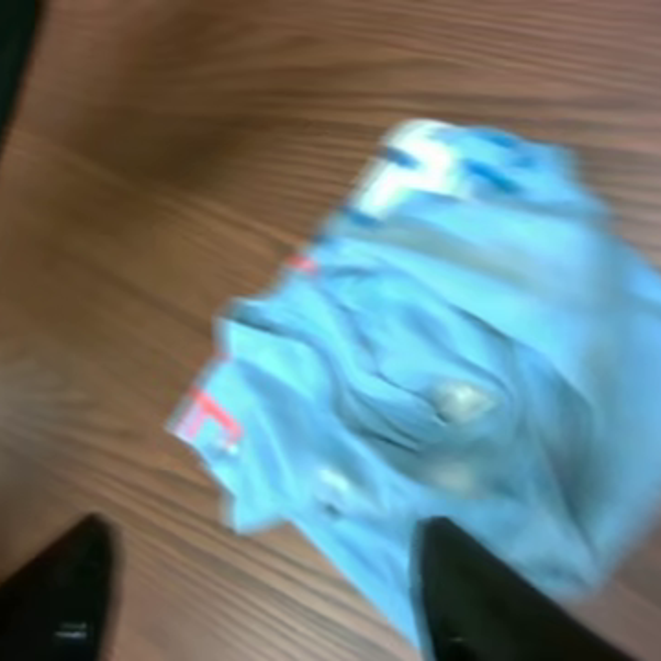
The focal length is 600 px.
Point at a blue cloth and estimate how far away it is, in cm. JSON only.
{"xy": [472, 375], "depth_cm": 25.5}
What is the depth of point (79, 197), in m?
0.46
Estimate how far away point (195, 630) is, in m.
0.38
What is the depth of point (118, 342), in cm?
43.0
